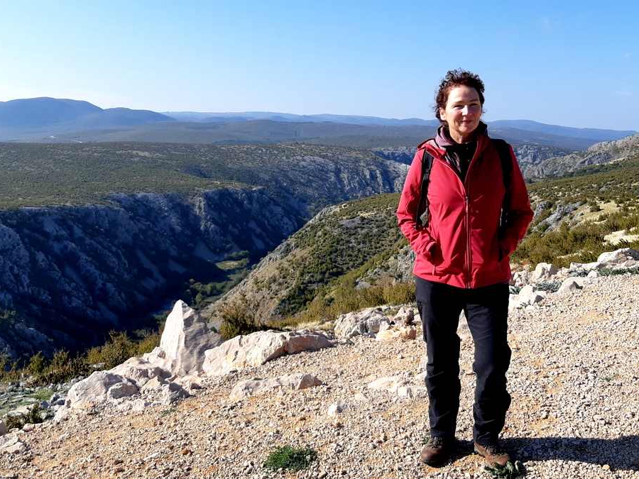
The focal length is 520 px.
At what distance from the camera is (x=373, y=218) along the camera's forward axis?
40.8m

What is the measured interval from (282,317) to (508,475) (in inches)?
772

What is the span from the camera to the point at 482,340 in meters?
3.06

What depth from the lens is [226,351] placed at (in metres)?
7.31

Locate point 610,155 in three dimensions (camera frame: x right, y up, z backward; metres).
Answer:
(40.05, 11.60, -70.38)

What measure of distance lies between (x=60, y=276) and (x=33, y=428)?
52.0 meters

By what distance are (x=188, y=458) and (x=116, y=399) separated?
2.38m

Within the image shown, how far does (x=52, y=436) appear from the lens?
525 centimetres

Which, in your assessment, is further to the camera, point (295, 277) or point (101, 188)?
point (101, 188)

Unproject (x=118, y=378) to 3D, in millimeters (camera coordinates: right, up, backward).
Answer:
(-2560, -1779, -6699)

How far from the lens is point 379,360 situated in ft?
21.1

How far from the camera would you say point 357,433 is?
13.3 feet

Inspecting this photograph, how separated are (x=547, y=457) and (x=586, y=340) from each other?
2878 millimetres

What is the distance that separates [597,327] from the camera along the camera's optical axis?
6149 millimetres

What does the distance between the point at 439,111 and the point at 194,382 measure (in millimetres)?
4709

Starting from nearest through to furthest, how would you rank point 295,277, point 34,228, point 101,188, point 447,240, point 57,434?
point 447,240
point 57,434
point 295,277
point 34,228
point 101,188

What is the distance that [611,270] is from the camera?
879 cm

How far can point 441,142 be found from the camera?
9.99 feet

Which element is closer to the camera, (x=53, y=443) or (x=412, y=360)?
(x=53, y=443)

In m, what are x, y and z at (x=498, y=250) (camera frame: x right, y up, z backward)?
(1.03, -0.07, -2.96)

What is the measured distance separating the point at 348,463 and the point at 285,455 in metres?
0.48

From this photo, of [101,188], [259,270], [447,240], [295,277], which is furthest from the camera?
[101,188]
